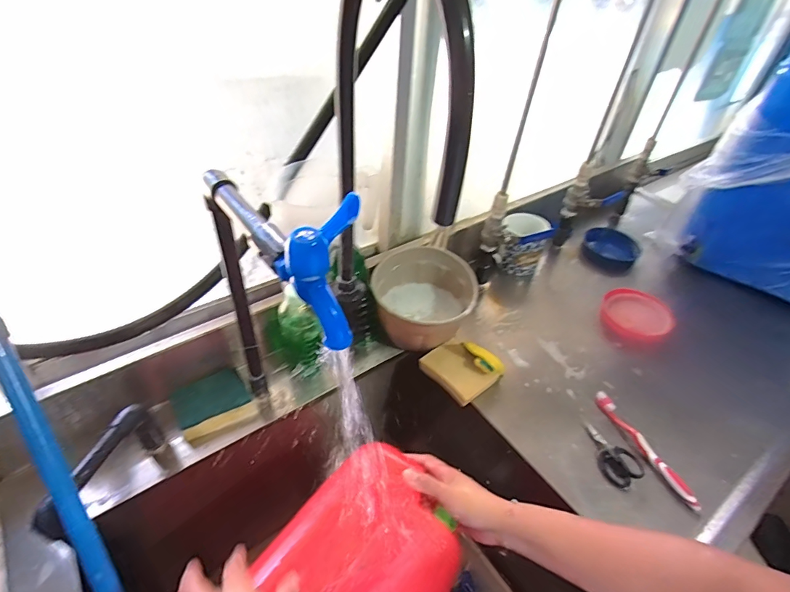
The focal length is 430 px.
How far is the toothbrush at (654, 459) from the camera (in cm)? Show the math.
Edges: (596, 393), (700, 511)
True size across the view ~ 22.8 cm
Apparent size = sqrt((700 - 596)**2 + (511 - 393)**2) = 157 px
Depth = focal length * true size / apparent size = 430 * 22.8 / 157 = 62.4 cm
